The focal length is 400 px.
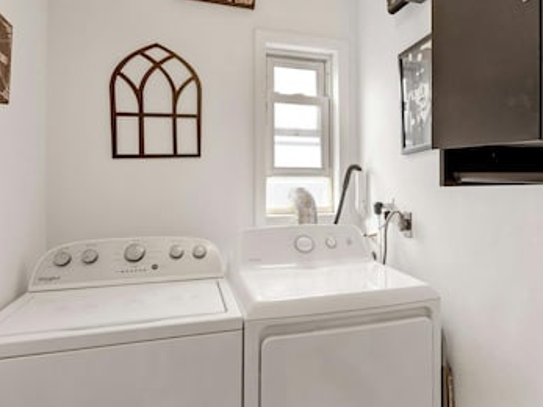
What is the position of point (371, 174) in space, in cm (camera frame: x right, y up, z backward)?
(60, 17, -227)

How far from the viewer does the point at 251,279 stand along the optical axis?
164 cm

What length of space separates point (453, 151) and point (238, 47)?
1.64 metres

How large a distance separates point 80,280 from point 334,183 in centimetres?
143

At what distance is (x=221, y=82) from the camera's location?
231cm

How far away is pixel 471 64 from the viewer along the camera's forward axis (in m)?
0.85

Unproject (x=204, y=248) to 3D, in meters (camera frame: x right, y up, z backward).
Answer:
(-0.30, -0.21, -2.00)

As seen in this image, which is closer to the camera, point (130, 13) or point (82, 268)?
point (82, 268)

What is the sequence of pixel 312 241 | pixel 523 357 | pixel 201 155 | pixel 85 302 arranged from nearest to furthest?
pixel 523 357
pixel 85 302
pixel 312 241
pixel 201 155

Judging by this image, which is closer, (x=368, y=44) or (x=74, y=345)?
(x=74, y=345)

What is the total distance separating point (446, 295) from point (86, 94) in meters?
2.01

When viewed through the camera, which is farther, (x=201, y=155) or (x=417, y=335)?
(x=201, y=155)

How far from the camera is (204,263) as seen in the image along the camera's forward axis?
196cm

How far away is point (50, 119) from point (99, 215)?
0.52 meters

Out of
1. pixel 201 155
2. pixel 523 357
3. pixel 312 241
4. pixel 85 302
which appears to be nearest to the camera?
pixel 523 357

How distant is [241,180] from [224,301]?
3.08ft

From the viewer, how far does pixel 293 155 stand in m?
2.46

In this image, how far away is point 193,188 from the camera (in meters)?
2.29

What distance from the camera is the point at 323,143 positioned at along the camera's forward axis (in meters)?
2.50

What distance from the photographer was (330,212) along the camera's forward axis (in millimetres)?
2502

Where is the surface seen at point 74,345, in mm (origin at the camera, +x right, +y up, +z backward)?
(-542, -401, -1247)

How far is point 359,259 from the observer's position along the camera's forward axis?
1904 millimetres

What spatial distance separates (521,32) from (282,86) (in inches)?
72.8
